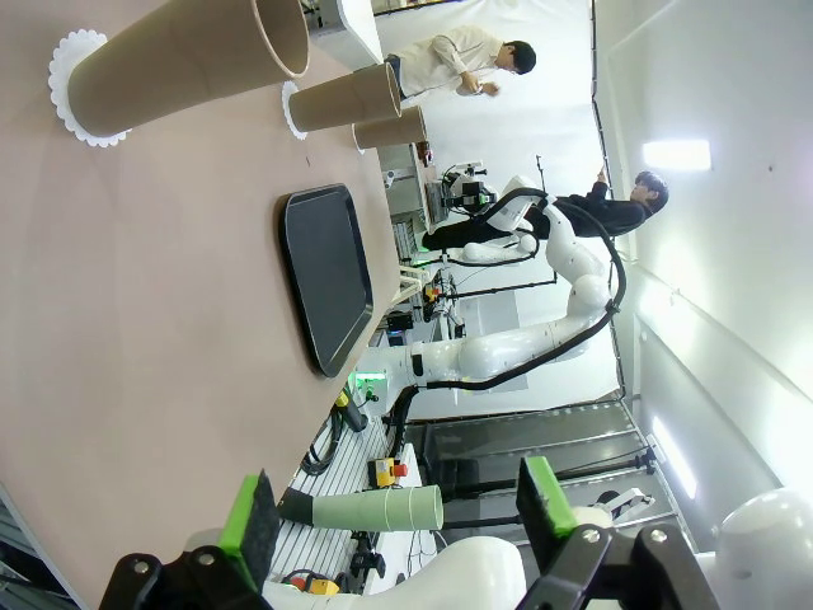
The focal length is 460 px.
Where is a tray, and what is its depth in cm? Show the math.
Pixel: (320, 235)
Endpoints: (310, 191), (346, 360)
Span in the image = sqrt((346 - 310)^2 + (360 - 191)^2) = 173 px
True span ≈ 27.3 cm
Depth = focal length * true span / span in the image = 460 * 27.3 / 173 = 72.6 cm
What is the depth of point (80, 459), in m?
0.217
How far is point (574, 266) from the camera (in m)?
1.151
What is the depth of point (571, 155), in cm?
289.9
